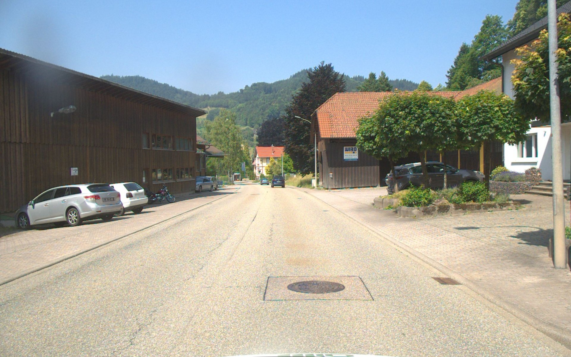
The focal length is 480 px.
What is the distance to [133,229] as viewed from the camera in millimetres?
15159

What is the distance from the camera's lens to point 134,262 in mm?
9047

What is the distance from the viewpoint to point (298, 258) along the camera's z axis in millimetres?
8947

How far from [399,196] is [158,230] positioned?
10.0m

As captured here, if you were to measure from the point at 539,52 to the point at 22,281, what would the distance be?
29.1ft

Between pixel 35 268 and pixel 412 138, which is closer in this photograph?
pixel 35 268

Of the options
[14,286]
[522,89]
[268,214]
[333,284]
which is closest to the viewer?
[333,284]

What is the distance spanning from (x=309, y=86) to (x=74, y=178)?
3719 cm

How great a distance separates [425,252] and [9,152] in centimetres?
1907

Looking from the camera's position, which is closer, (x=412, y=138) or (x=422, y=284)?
(x=422, y=284)

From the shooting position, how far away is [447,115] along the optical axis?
49.5 ft

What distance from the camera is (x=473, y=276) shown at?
7.25 m

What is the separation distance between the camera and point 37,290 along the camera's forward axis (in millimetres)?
7046

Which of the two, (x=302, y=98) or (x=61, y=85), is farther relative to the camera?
(x=302, y=98)

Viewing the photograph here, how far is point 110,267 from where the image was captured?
864cm

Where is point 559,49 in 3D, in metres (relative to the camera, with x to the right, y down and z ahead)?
(4.09, -1.82, 7.28)

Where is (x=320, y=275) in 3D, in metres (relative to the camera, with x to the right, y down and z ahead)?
(0.47, 1.48, 7.52)

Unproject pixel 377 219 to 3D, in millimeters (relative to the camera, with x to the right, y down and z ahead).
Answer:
(3019, 1434, 16633)

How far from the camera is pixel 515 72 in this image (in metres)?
8.21

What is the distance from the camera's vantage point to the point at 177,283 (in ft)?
23.1

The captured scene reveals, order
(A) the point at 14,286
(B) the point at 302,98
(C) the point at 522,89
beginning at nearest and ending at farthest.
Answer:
(A) the point at 14,286
(C) the point at 522,89
(B) the point at 302,98

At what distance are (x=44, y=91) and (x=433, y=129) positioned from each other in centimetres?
1865

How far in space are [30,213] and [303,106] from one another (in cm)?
4294
